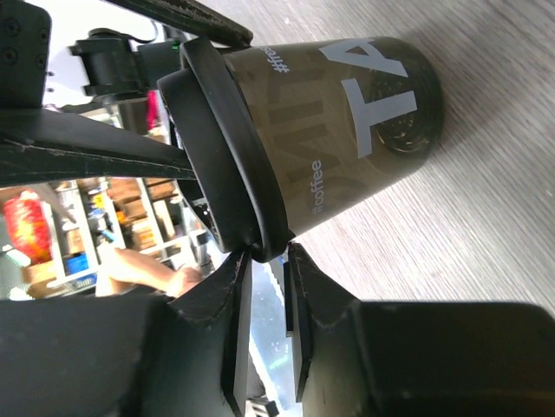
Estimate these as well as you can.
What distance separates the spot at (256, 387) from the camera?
31.5 inches
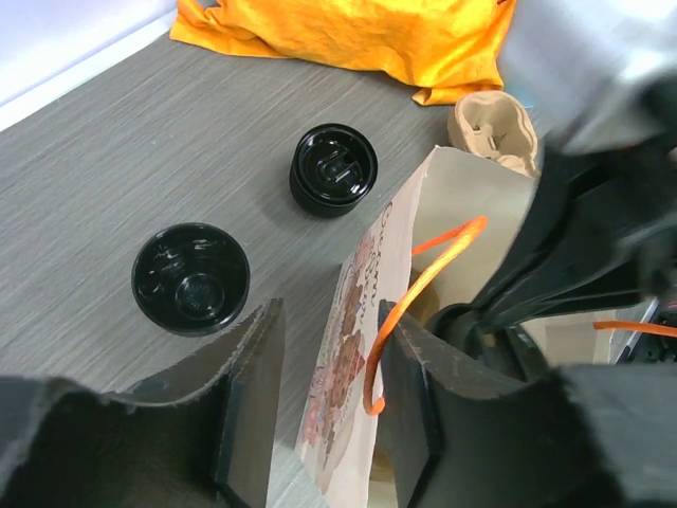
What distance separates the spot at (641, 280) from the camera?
6.3 inches
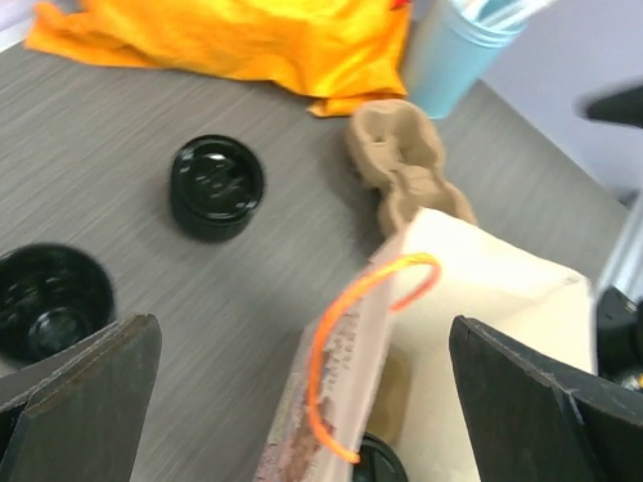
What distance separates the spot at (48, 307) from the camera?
16.0 inches
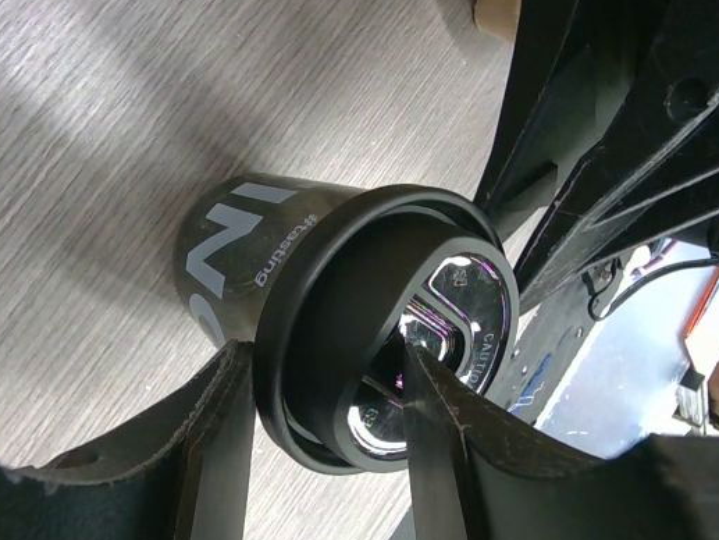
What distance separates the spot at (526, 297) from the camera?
6.8 inches
